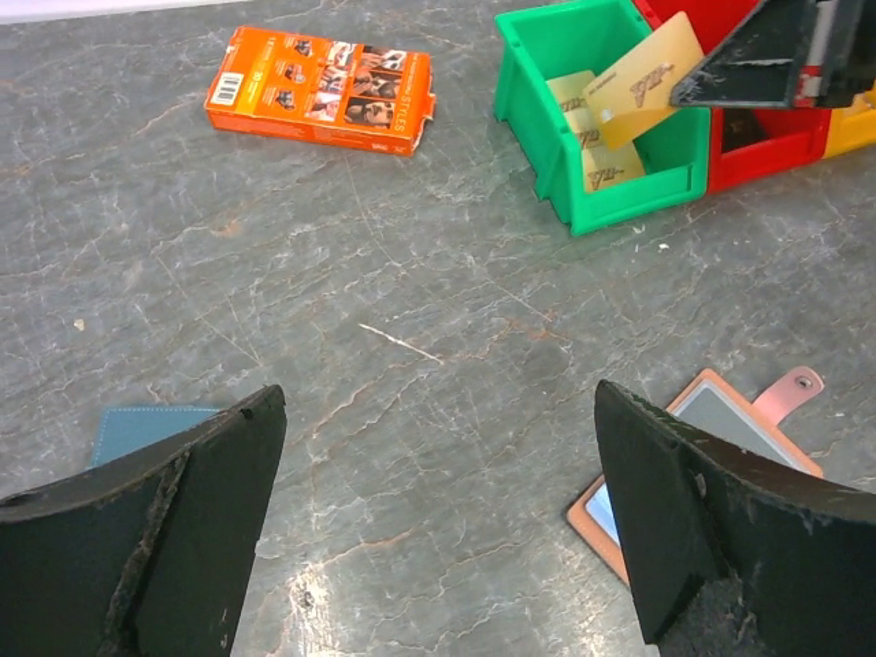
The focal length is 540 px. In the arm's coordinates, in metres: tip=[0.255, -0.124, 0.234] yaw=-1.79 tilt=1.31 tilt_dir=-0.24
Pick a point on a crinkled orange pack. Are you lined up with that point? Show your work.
Crinkled orange pack: pixel (318, 89)
Where the gripper would land, going straight down: (421, 506)
Gap right in the image ≈ -0.094 m
Gap up in the image ≈ 0.333 m
Image right, in the arm's axes = (cos(yaw), sin(yaw)) = (cos(-1.79), sin(-1.79)) = (-0.217, -0.976)
Image up, in the arm's axes = (-sin(yaw), cos(yaw)) = (0.976, -0.217)
Move = gap right · image right + gap up · image up = -0.094 · (-0.217, -0.976) + 0.333 · (0.976, -0.217) = (0.345, 0.019) m
Target = tip + move = (0.255, -0.124) + (0.345, 0.019) = (0.600, -0.105) m
Length of the move = √(0.345² + 0.019²) = 0.346 m
Lined up (within 0.02 m)? 0.346 ≥ 0.02, so no
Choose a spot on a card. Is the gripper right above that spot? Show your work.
Card: pixel (627, 99)
Where the gripper would land, going straight down: (421, 506)
Gap right in the image ≈ 0.140 m
Gap up in the image ≈ 0.264 m
Image right, in the arm's axes = (cos(yaw), sin(yaw)) = (cos(-1.79), sin(-1.79)) = (-0.217, -0.976)
Image up, in the arm's axes = (-sin(yaw), cos(yaw)) = (0.976, -0.217)
Move = gap right · image right + gap up · image up = 0.140 · (-0.217, -0.976) + 0.264 · (0.976, -0.217) = (0.227, -0.194) m
Target = tip + move = (0.255, -0.124) + (0.227, -0.194) = (0.482, -0.318) m
Length of the move = √(0.227² + (-0.194)²) = 0.299 m
Lined up (within 0.02 m)? 0.299 ≥ 0.02, so no
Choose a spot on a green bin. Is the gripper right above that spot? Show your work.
Green bin: pixel (557, 40)
Where the gripper would land, going straight down: (421, 506)
Gap right in the image ≈ 0.108 m
Gap up in the image ≈ 0.369 m
Image right, in the arm's axes = (cos(yaw), sin(yaw)) = (cos(-1.79), sin(-1.79)) = (-0.217, -0.976)
Image up, in the arm's axes = (-sin(yaw), cos(yaw)) = (0.976, -0.217)
Move = gap right · image right + gap up · image up = 0.108 · (-0.217, -0.976) + 0.369 · (0.976, -0.217) = (0.337, -0.185) m
Target = tip + move = (0.255, -0.124) + (0.337, -0.185) = (0.592, -0.309) m
Length of the move = √(0.337² + (-0.185)²) = 0.384 m
Lined up (within 0.02 m)? 0.384 ≥ 0.02, so no
